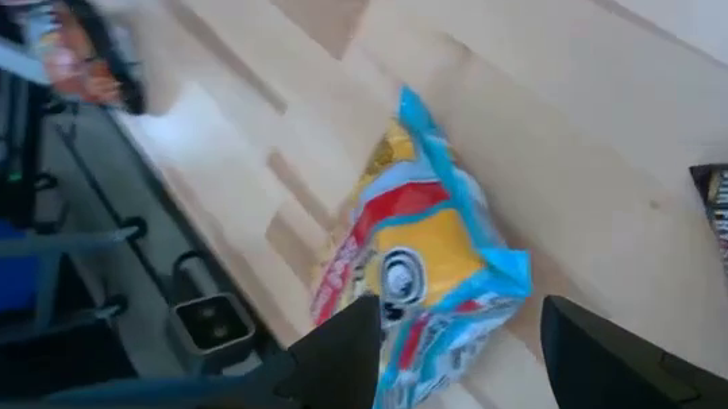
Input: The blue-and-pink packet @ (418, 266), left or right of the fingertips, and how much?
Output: left 0.012 m
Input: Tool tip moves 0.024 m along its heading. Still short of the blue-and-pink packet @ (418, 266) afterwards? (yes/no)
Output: yes
